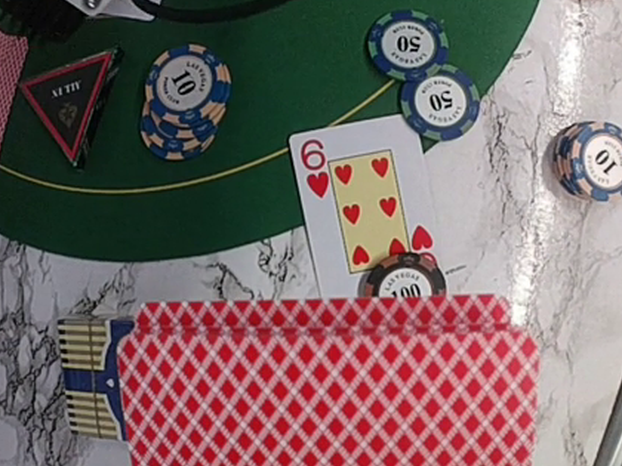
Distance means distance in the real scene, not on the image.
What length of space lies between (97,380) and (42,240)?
0.279 ft

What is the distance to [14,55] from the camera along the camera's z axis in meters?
0.254

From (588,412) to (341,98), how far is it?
216mm

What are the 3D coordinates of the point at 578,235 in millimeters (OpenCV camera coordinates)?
(139, 1, 235)

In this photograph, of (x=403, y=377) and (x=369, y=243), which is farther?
(x=369, y=243)

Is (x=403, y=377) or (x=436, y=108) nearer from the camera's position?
(x=403, y=377)

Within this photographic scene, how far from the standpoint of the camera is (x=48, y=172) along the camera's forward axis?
0.829 feet

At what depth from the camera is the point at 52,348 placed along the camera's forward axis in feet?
0.840

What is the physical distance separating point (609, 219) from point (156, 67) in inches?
9.64

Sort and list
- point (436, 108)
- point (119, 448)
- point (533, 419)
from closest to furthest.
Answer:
1. point (533, 419)
2. point (436, 108)
3. point (119, 448)

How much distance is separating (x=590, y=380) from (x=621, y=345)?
0.087ft

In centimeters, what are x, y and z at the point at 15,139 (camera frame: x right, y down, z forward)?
(-17.2, -5.5, 25.4)

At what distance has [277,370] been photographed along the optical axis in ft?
0.216

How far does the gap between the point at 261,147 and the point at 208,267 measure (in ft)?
0.215

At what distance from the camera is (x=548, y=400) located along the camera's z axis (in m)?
0.238

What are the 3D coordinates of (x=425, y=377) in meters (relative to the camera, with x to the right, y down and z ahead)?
(0.015, 0.019, 0.064)

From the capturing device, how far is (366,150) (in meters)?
0.239

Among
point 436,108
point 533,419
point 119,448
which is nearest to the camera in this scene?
point 533,419

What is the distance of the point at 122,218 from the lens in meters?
0.250

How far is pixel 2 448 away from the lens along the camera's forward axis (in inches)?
10.27

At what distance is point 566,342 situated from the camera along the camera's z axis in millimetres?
237

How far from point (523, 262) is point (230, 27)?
0.193 m
